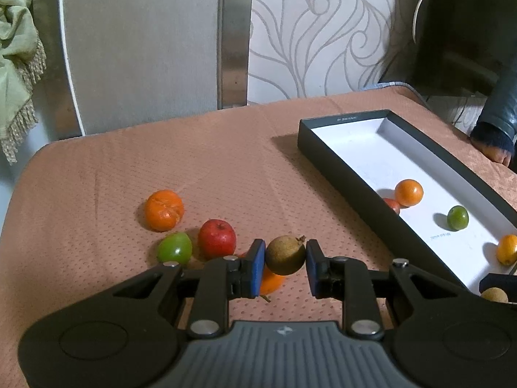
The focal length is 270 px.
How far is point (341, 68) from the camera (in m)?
0.65
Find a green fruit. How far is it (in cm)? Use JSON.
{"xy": [176, 247], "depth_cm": 20.1}
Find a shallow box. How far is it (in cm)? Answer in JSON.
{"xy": [366, 151], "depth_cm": 38.2}
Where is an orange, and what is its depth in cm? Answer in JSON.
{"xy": [163, 208], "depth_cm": 22.8}
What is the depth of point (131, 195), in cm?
26.9
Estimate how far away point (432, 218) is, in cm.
28.8
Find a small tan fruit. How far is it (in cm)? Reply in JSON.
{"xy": [285, 255], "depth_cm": 14.6}
